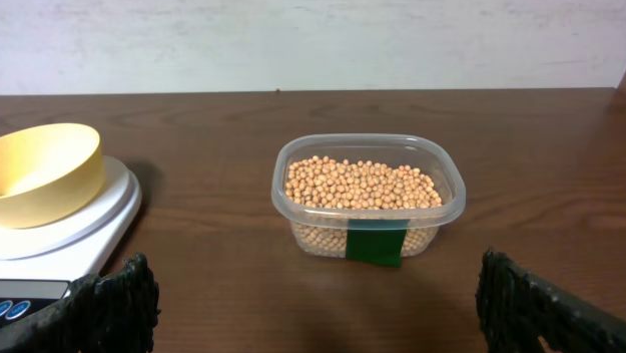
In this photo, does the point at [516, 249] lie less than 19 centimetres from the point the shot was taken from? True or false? false
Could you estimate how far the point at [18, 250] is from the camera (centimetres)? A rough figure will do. 28
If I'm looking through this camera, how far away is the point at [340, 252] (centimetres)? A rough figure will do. 29
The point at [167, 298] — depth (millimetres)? 273
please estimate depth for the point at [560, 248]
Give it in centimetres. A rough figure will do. 30
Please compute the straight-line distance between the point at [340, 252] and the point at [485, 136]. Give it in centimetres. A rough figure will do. 30
